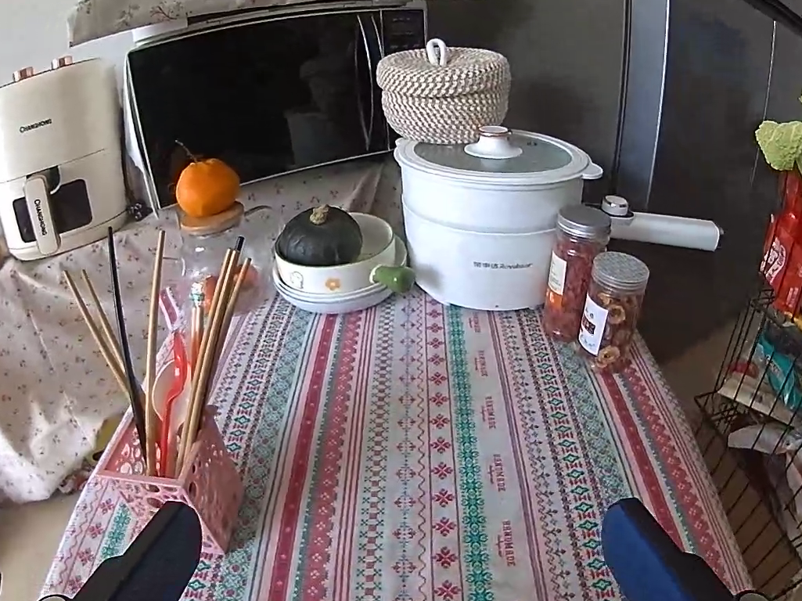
Q: Turn the photo upside down with a half-turn. Is the white cooker then to the right or left of the dark squash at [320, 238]?
A: Left
Q: If a laser pointer held at the white cooker put its dot on the dark squash, in which direction across the image was it shining, left or right?
A: Left
Q: Should the camera swing right or left to carry the pink holder at [211, 485] away from the centre of the view?
A: Right
